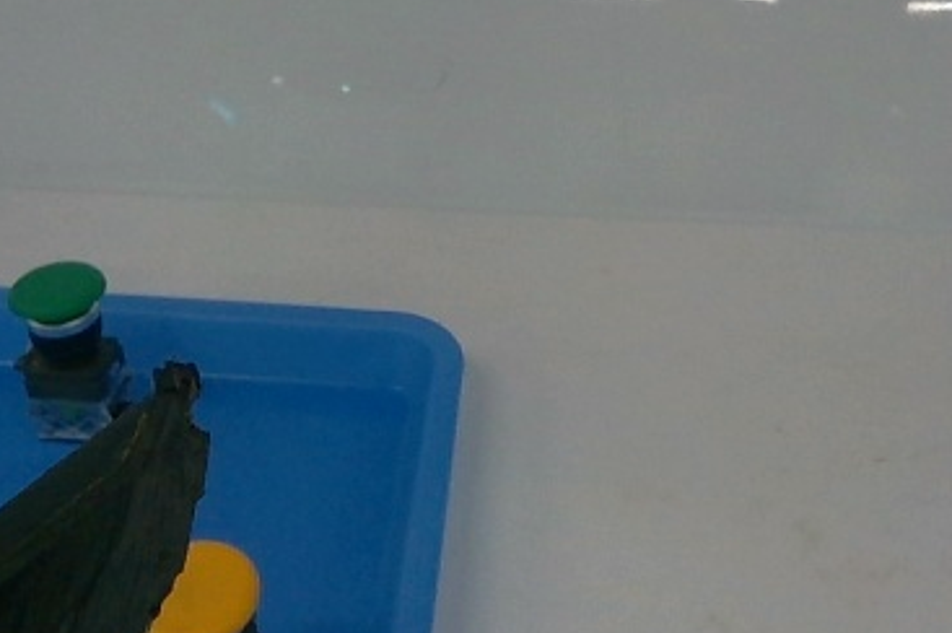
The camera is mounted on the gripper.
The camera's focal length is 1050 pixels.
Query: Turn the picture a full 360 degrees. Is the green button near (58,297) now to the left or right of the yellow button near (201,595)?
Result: left
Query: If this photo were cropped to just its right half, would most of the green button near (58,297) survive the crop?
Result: no
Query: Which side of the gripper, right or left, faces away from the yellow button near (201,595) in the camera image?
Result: right
